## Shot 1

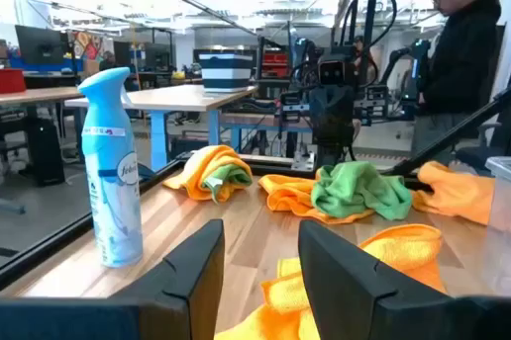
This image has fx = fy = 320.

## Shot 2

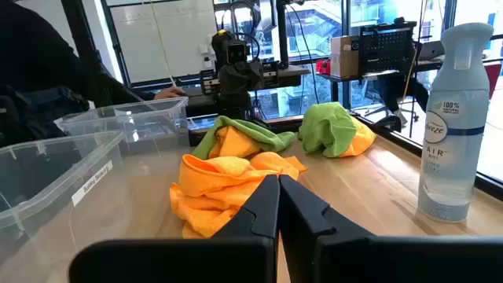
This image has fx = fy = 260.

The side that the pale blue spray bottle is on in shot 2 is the right.
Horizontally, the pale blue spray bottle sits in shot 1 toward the left.
